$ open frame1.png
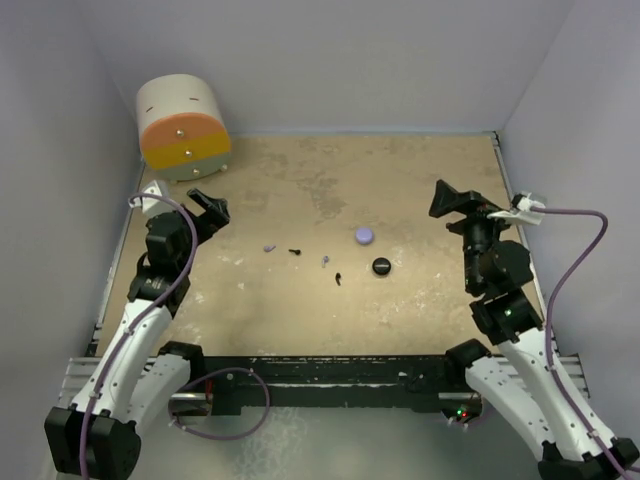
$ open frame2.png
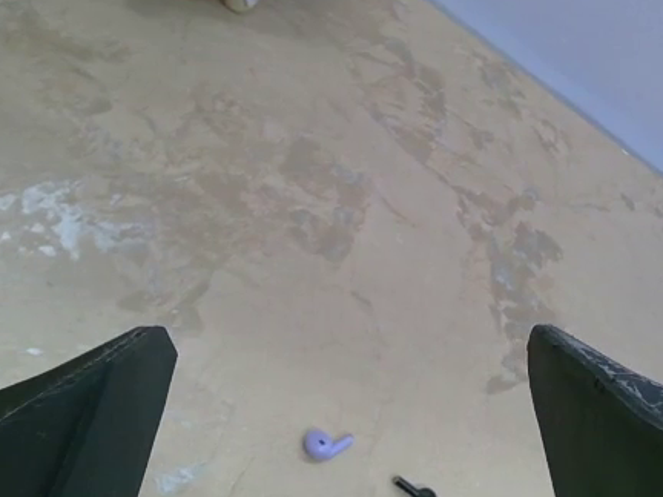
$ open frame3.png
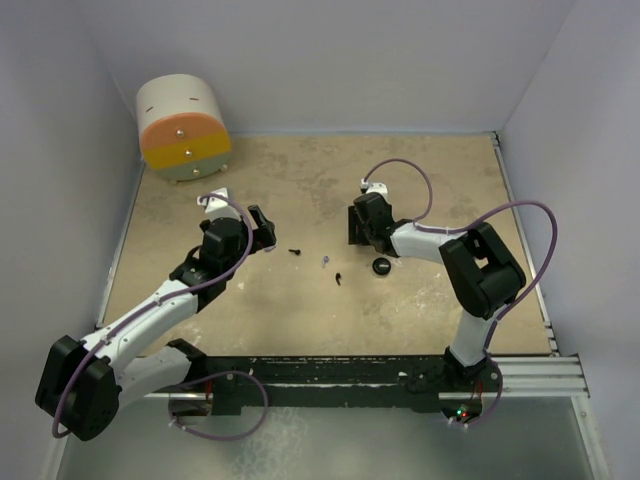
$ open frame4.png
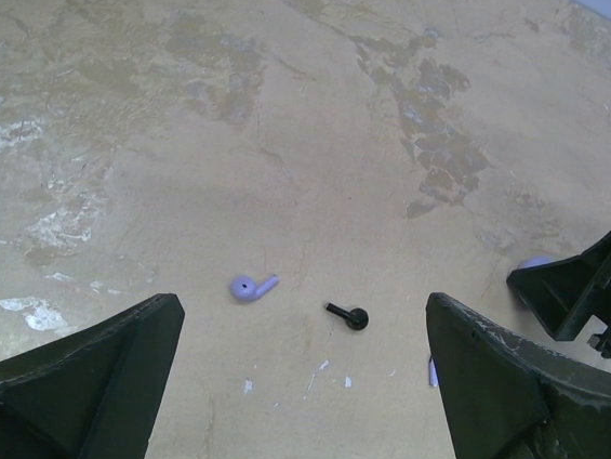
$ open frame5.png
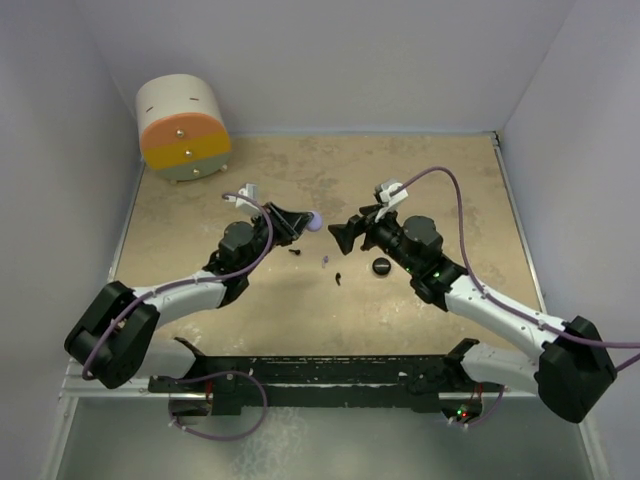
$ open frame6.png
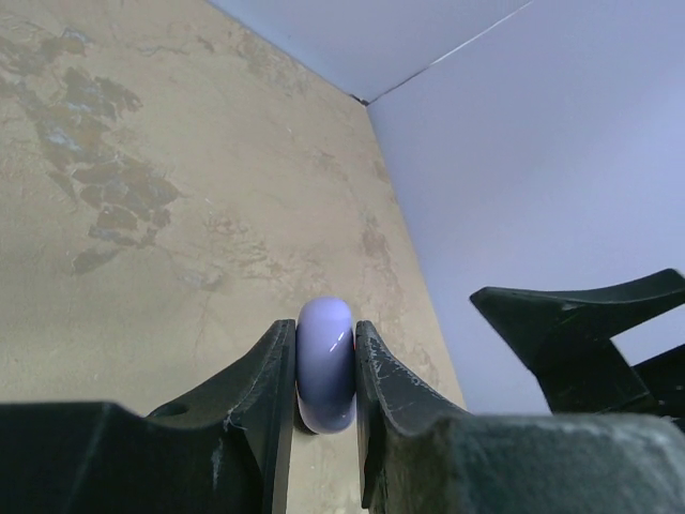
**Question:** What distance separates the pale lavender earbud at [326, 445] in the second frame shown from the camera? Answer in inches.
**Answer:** Around 14.0 inches

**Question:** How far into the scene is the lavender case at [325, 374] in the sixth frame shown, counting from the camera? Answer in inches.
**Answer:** Around 5.2 inches

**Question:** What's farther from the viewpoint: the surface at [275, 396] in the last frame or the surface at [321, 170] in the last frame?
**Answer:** The surface at [321, 170] in the last frame

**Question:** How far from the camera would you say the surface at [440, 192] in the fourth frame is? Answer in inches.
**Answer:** Around 14.4 inches

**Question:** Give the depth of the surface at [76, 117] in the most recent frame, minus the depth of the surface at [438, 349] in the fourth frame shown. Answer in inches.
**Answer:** 6.7 inches

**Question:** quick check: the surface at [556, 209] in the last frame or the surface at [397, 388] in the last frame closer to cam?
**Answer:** The surface at [397, 388] in the last frame

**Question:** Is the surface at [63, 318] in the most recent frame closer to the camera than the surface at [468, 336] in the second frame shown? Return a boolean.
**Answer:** True

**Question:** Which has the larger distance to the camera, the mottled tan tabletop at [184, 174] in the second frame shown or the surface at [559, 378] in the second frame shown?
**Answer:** The mottled tan tabletop at [184, 174] in the second frame shown

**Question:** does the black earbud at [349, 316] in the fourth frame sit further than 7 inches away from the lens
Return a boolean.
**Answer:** True

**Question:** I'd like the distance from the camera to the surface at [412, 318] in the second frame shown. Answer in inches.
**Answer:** Around 16.9 inches

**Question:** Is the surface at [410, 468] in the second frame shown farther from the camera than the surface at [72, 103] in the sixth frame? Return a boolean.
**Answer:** True

